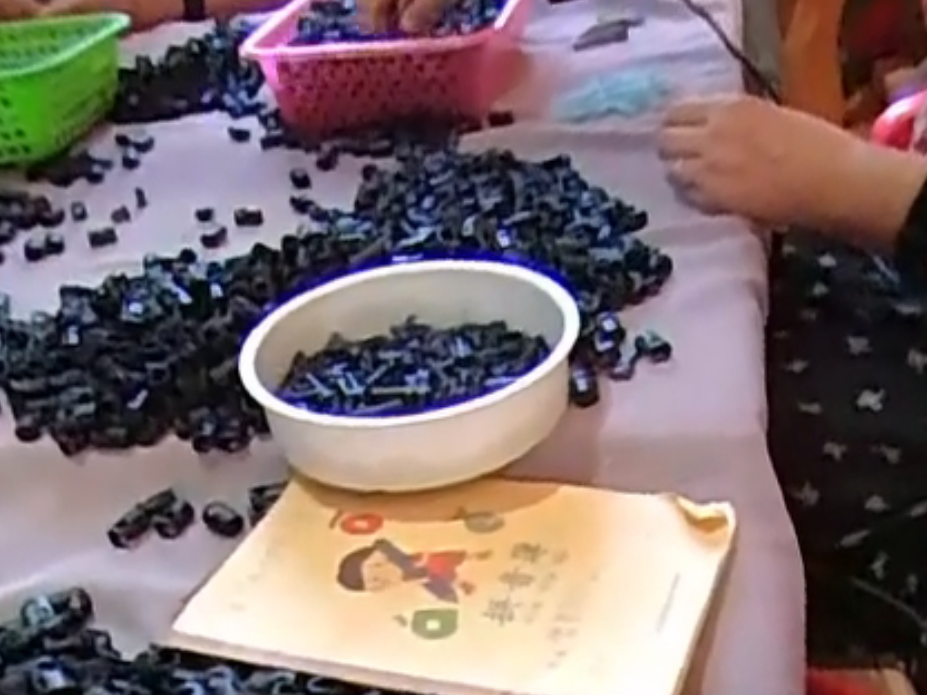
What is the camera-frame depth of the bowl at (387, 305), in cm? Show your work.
Edges: (238, 376), (570, 376)
True size parallel to the image plane ≈ 16.8 cm
Size in the image = 570 - 238 = 332 px
Focal length ≈ 1250 px
Distance from the camera = focal length × true size / size in the image = 1250 × 16.8 / 332 = 63.3 cm
